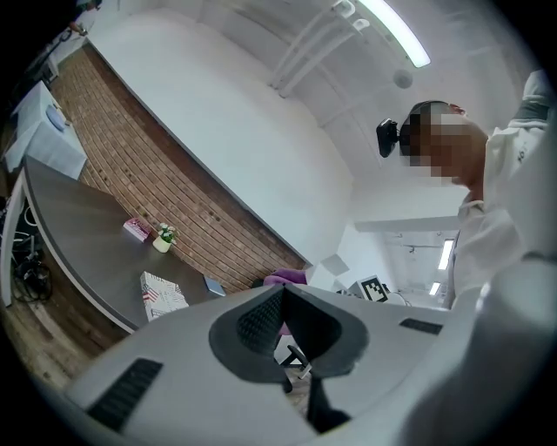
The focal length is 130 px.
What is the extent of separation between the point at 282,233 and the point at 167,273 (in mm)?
919

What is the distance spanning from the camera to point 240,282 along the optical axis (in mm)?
1102

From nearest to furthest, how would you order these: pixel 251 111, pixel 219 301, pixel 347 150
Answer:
pixel 219 301 < pixel 251 111 < pixel 347 150

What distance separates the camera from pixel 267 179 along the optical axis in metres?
1.148

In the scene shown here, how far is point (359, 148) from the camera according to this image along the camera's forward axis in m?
1.634

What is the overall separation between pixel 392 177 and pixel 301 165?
1324 millimetres

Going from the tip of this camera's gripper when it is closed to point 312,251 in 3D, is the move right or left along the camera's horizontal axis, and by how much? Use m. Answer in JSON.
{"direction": "right", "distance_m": 0.346}

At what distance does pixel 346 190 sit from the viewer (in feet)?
6.072

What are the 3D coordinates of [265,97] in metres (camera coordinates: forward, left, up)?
(1.169, 0.178, 1.388)

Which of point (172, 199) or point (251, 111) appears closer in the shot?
point (172, 199)

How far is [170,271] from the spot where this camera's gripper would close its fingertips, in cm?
80.9

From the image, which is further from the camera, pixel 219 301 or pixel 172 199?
pixel 172 199

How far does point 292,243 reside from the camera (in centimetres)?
126.5

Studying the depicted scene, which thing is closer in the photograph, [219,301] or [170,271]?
[219,301]

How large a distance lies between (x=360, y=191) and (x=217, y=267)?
81.79 inches

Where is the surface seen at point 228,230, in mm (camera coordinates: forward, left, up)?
(1078, 447, -89)

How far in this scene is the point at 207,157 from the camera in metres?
0.875

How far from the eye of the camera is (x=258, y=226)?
1.226 m

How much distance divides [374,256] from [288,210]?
2.376m

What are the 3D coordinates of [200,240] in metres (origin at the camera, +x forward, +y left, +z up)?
(0.949, 0.639, -0.167)

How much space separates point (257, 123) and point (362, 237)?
2.248 meters

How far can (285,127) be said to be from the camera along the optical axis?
1.298 meters

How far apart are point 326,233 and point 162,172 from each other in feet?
5.713

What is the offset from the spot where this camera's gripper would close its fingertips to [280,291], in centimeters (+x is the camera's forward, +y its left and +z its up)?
(-1.4, 0.8, -0.3)

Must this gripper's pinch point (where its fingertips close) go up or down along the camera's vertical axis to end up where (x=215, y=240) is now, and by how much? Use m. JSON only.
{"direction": "down", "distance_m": 0.119}

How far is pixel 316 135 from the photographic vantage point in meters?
1.574

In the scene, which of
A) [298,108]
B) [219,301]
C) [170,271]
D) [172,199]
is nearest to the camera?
[219,301]
